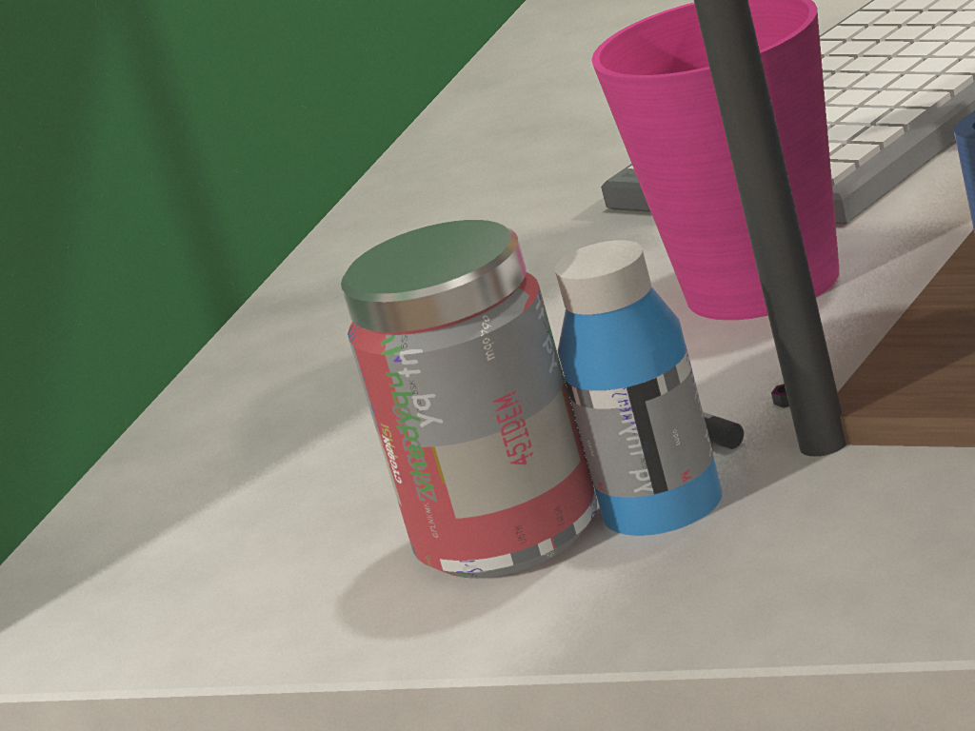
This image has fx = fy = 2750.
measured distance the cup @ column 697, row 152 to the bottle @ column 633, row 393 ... 160mm
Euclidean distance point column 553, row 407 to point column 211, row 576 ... 153mm
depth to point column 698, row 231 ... 1061mm
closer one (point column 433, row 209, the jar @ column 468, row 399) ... the jar @ column 468, row 399
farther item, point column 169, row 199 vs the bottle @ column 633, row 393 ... point column 169, row 199
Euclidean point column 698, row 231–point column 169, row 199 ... 250mm
